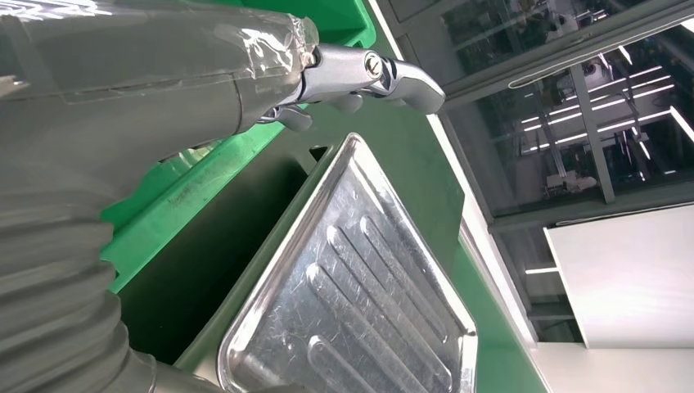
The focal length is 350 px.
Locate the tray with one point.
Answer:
(352, 302)

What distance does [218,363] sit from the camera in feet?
0.57
